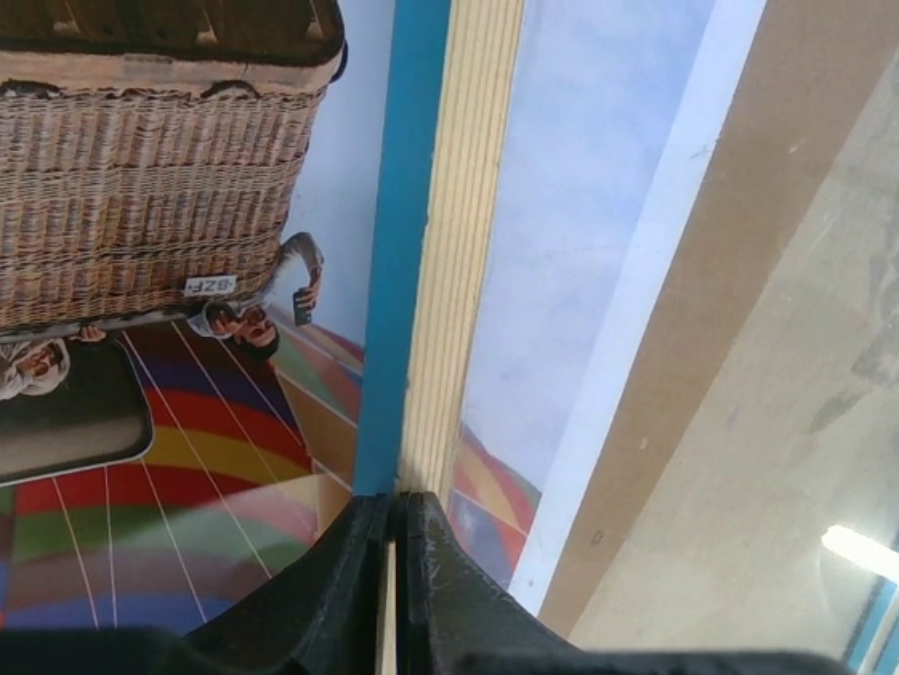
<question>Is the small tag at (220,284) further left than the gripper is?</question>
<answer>Yes</answer>
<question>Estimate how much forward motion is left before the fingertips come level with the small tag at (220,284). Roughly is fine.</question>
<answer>0.02 m</answer>
